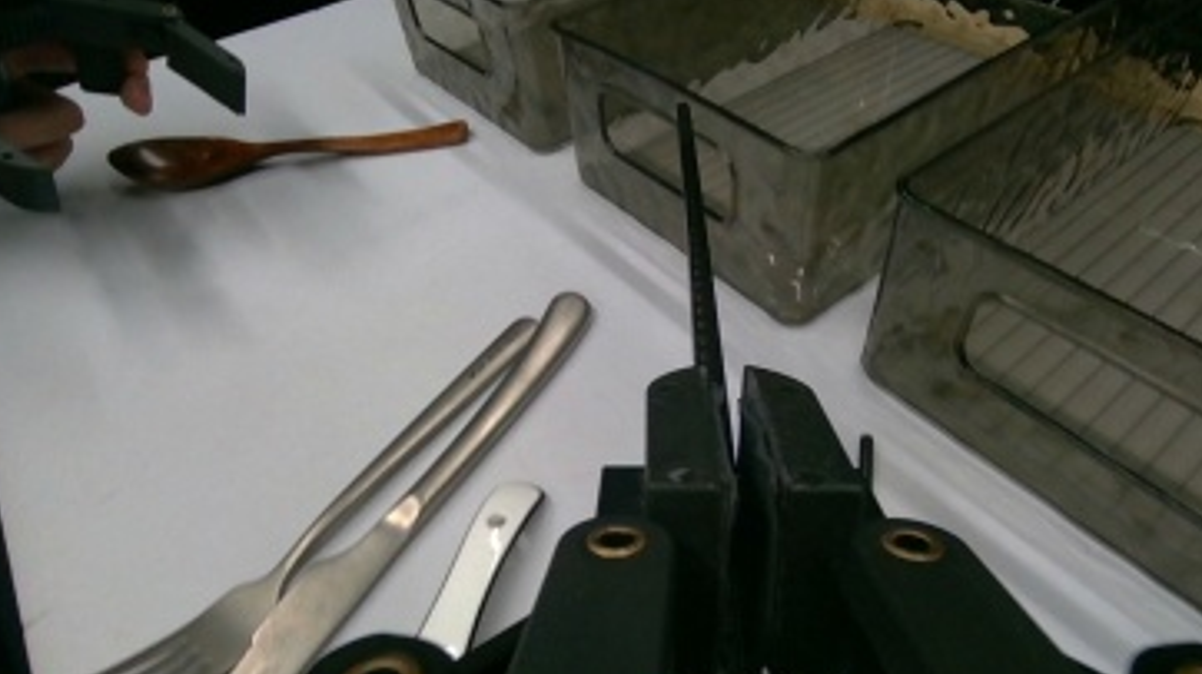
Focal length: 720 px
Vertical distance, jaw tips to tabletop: 111 mm
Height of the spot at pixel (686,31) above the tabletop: 47 mm
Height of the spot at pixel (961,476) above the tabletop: 0 mm
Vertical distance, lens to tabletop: 199 mm
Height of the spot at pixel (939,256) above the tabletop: 64 mm
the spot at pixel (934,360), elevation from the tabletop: 27 mm
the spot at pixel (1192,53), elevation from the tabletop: 27 mm
